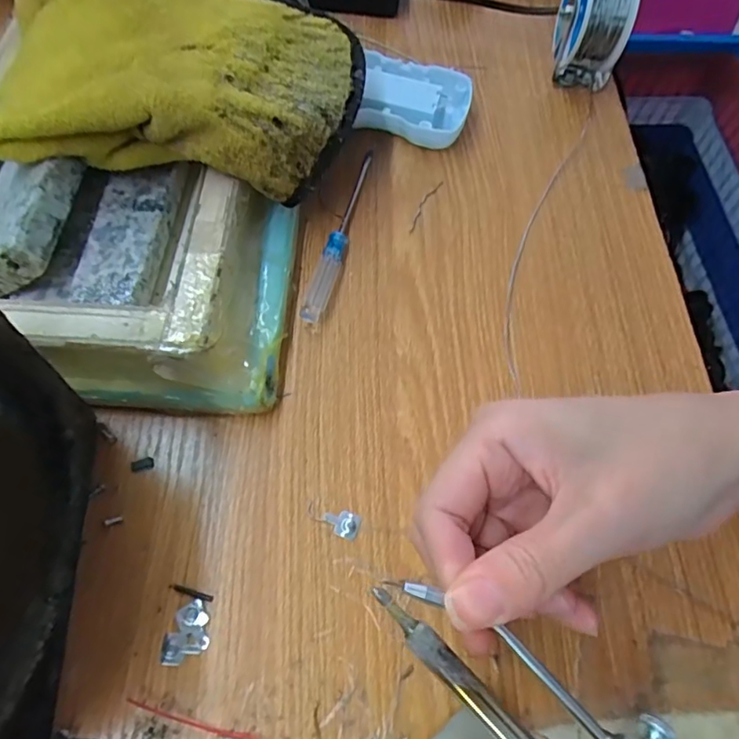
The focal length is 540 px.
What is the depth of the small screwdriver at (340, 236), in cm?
28.1
